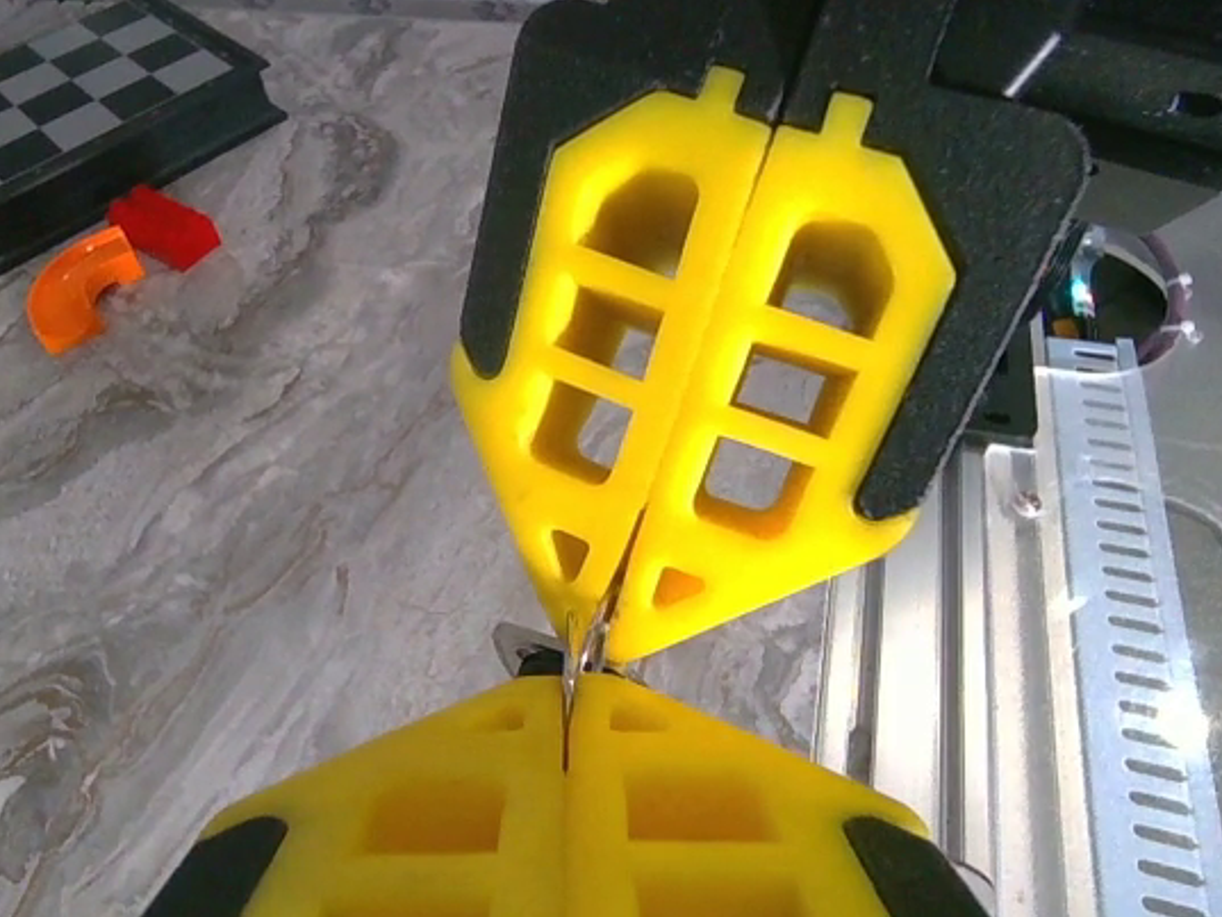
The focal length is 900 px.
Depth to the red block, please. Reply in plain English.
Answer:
51.6 centimeters.
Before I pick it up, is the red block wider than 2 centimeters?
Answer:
Yep
